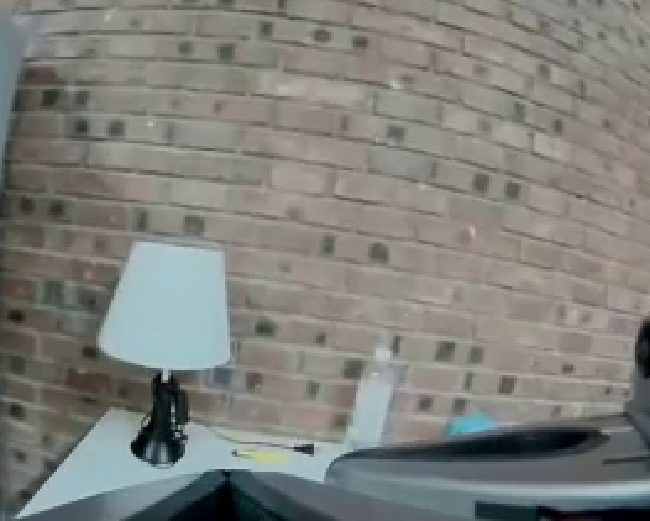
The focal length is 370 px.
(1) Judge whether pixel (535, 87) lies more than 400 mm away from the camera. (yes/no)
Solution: yes
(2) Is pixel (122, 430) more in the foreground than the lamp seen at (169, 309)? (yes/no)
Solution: no
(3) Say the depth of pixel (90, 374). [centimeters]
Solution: Approximately 65 cm.
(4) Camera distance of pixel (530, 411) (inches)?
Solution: About 33 in.
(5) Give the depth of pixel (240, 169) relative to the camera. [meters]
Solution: Close to 0.69 m.
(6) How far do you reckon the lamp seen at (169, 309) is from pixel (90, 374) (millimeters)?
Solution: About 351 mm, straight-line.
